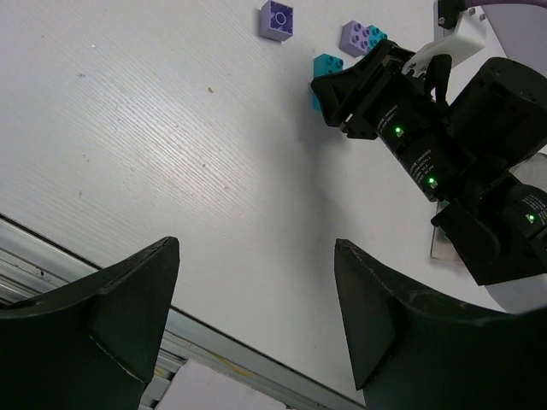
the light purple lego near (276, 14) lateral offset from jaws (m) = right: 0.013
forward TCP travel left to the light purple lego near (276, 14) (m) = 0.313
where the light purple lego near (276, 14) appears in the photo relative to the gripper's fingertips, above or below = above
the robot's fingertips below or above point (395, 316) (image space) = above
